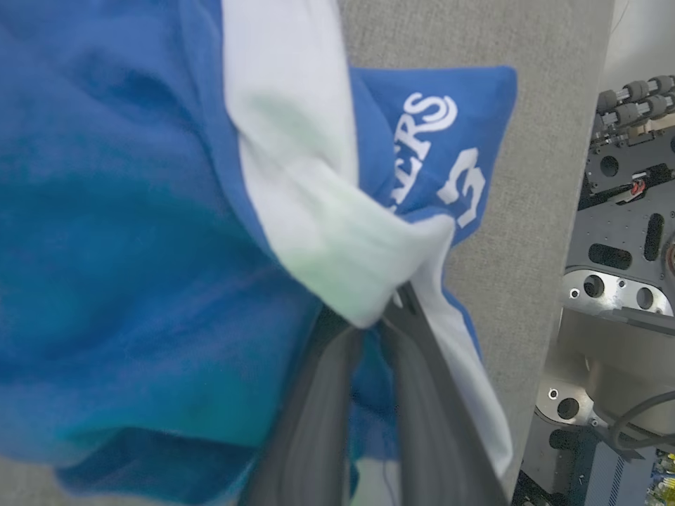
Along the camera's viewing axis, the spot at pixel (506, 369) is 16.6cm out.
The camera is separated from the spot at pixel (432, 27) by 14.4cm.
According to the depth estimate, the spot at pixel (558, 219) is 16.7cm from the camera.
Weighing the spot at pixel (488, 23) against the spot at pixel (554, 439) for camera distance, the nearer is the spot at pixel (488, 23).
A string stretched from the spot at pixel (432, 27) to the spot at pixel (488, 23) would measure 2.9cm.
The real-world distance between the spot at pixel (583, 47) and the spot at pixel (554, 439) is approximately 46.8cm.
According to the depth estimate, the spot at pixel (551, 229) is 16.6cm from the camera.
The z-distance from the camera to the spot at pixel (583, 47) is 16.2cm.
